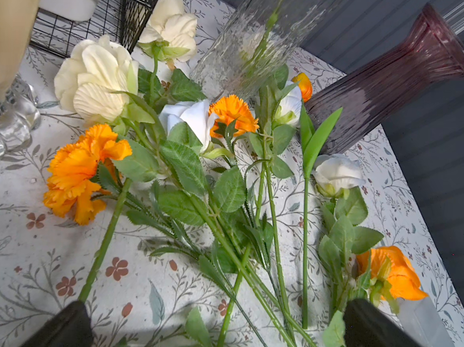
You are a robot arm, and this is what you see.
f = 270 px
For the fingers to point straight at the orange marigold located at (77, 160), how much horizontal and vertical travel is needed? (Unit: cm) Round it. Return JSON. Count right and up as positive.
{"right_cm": -9, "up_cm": 1}
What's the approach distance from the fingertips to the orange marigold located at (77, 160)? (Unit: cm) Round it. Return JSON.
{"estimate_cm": 10}
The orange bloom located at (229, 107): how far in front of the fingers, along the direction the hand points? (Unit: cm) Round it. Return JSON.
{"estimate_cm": 24}
